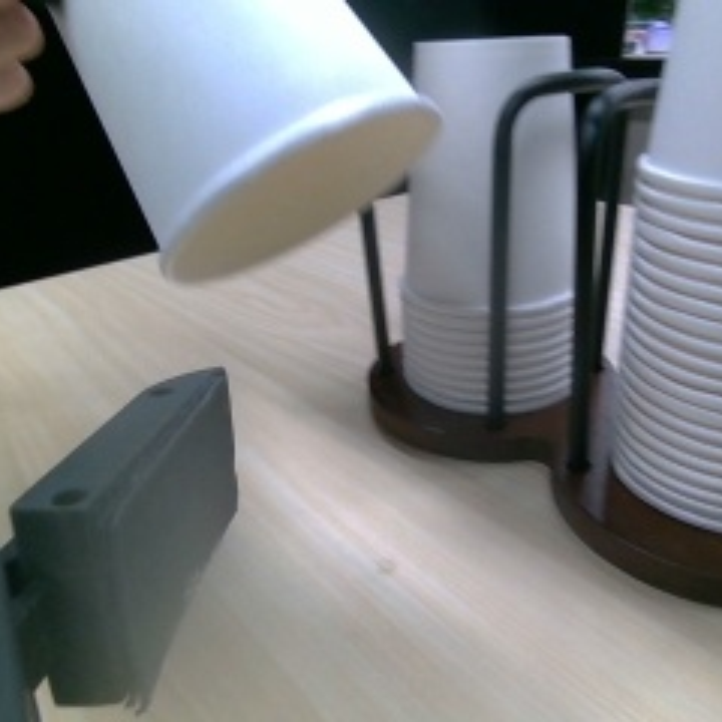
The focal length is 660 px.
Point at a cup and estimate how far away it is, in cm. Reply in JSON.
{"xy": [266, 118], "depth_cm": 12.6}
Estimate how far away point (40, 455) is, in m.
0.262
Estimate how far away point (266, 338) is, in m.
0.363
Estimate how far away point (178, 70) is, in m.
0.130
